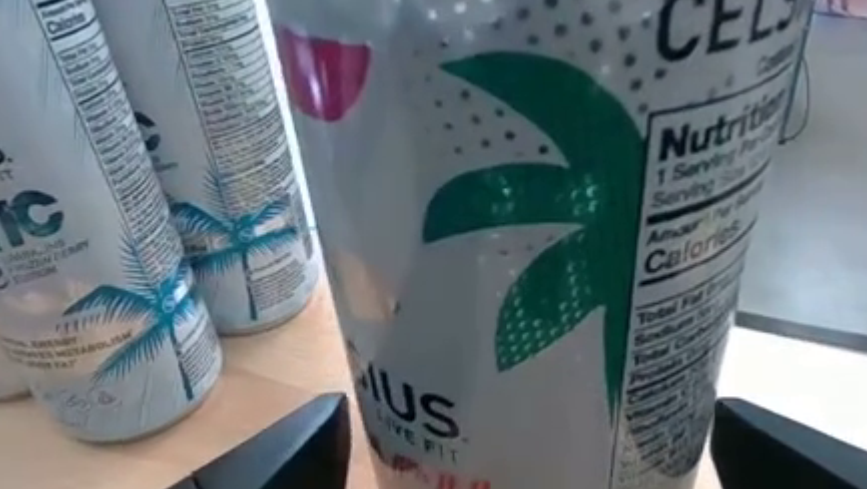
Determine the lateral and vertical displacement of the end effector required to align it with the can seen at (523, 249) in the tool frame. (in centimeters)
That's 0.7 centimetres left and 3.7 centimetres up.

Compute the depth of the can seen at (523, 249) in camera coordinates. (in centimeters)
Close to 7.1 centimetres.

